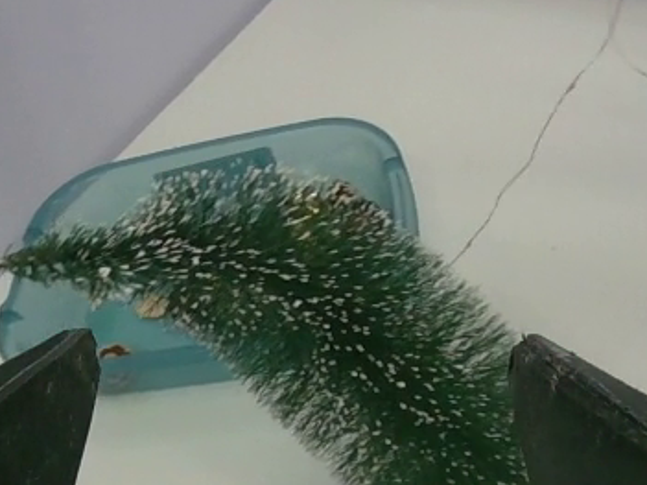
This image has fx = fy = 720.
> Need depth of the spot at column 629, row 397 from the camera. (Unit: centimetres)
10.7 centimetres
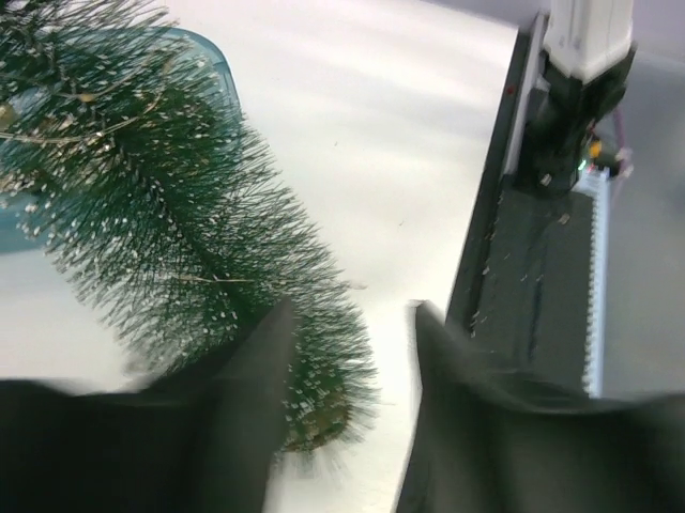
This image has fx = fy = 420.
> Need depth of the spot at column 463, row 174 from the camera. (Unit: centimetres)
51.9 centimetres
